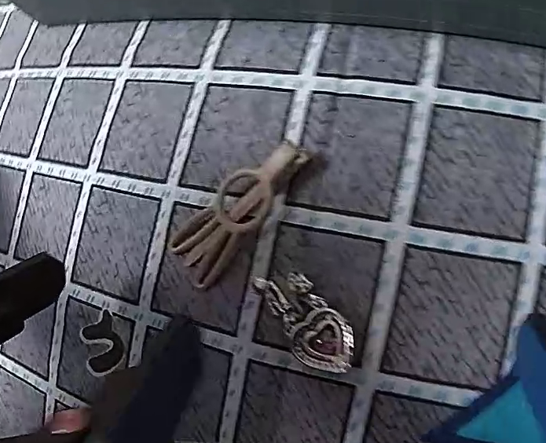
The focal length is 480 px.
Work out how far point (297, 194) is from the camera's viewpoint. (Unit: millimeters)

150

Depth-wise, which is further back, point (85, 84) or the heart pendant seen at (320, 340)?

point (85, 84)

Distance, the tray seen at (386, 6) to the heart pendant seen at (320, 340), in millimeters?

102

